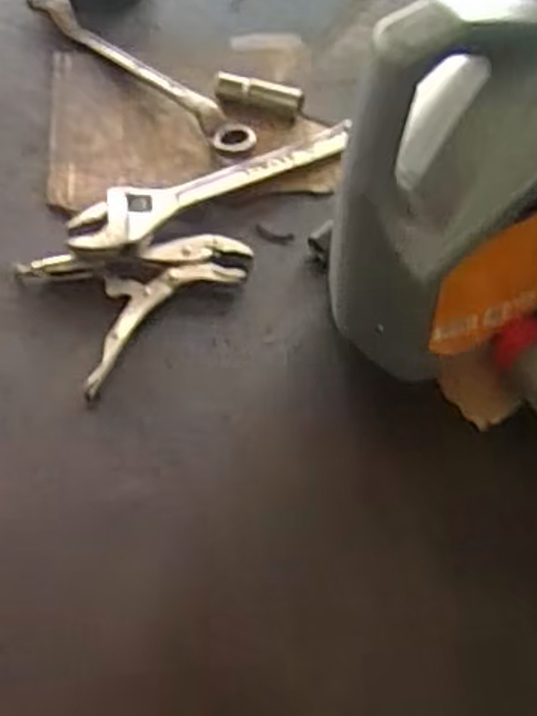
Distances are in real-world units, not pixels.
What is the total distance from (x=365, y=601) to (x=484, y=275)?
0.734 ft

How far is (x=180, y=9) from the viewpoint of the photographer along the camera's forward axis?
922mm

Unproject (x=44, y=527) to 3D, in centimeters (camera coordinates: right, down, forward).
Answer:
(-14.3, 11.0, 61.3)

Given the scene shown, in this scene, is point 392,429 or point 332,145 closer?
point 392,429

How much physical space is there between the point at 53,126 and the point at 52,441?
0.312m

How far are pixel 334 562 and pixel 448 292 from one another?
0.191 metres

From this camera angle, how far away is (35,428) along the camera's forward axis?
2.176 feet

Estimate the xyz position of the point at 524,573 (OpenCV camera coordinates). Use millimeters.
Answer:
(167, 140, 581)

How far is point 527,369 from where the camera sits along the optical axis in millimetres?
623

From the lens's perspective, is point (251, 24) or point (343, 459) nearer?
point (343, 459)

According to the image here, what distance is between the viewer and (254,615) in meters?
0.575

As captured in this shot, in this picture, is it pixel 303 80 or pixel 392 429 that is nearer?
pixel 392 429

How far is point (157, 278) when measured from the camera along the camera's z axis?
2.353ft

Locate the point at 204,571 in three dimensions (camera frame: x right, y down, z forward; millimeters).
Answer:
(-39, 136, 591)

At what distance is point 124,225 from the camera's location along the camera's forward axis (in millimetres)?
733

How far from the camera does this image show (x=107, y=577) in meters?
0.588

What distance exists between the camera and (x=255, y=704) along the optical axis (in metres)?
0.552

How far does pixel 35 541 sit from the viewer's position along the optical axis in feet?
1.990

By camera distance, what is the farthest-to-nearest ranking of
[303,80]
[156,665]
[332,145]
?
[303,80], [332,145], [156,665]

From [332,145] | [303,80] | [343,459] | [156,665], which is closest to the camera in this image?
[156,665]

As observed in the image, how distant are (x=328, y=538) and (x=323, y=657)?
0.076 meters

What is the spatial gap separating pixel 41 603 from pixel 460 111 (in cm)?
38.9

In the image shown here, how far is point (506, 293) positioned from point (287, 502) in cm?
20.5
